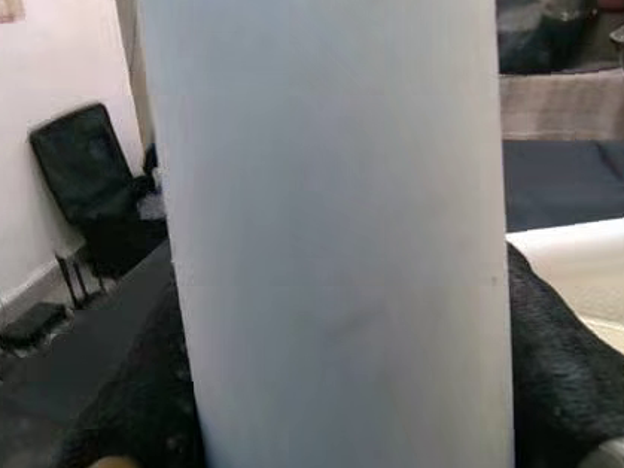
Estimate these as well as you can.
Can you tell if the spot at pixel (533,370) is closer to the camera than the spot at pixel (586,190)? yes
Give the depth of the spot at pixel (560,60) relative to the camera. Use centimetres. Leave out the unit. 109
Depth ordering question: the spot at pixel (60,339) in front of the spot at pixel (203,119) relative to the camera? no
What's the 3D distance the spot at pixel (586,190) to the spot at pixel (60,339) (centimetres)? Leave out the unit. 47
